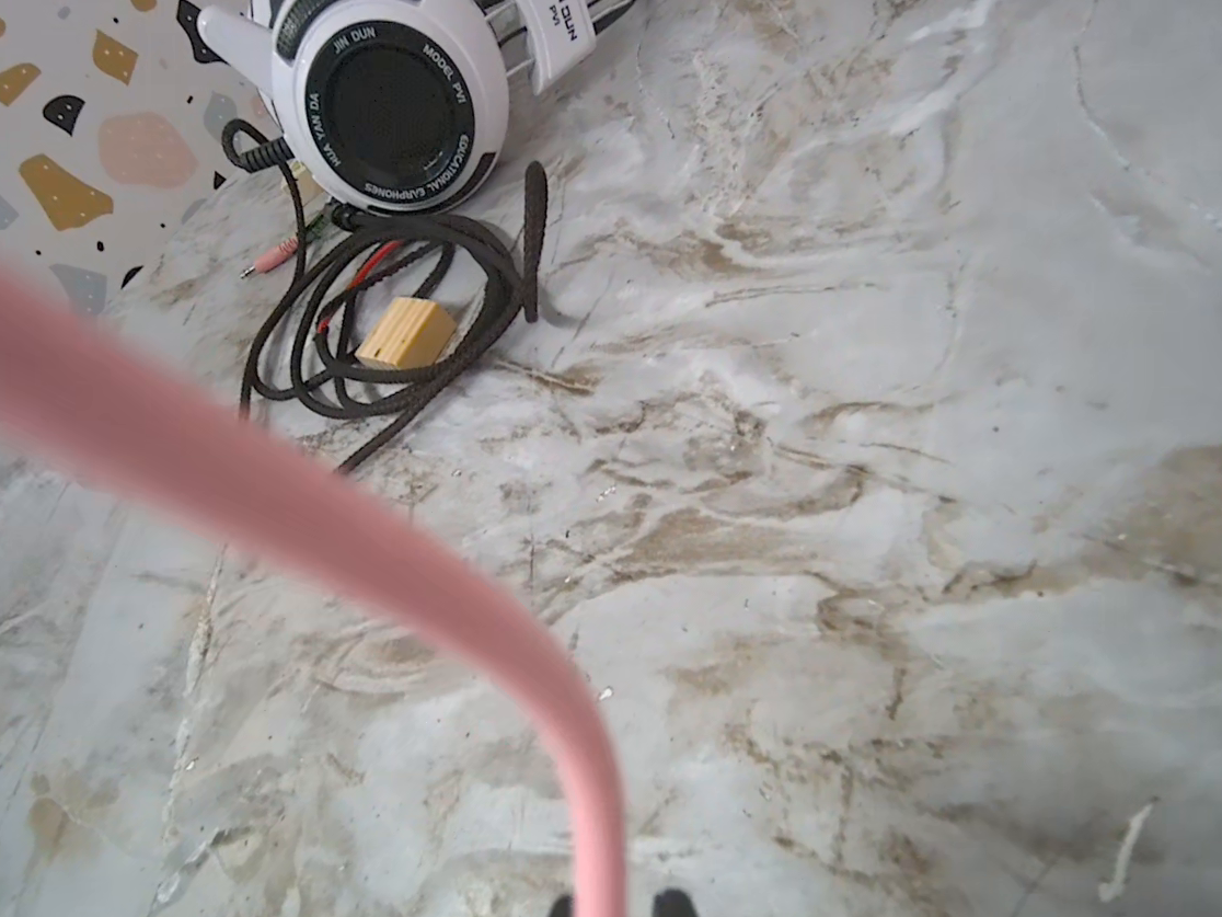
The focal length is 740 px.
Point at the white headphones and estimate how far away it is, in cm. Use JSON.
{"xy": [399, 35], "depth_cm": 28.5}
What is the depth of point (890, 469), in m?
0.18
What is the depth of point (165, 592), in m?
0.30
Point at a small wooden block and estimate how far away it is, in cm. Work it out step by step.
Position in the image: (413, 332)
Opposite edges: (388, 367), (435, 303)
Size in pixels = √((435 − 388)² + (367 − 303)²) = 79 px
Real size ≈ 3.1 cm
Depth = focal length × real size / size in pixels = 740 × 3.1 / 79 = 29.0 cm
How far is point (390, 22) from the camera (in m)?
0.28
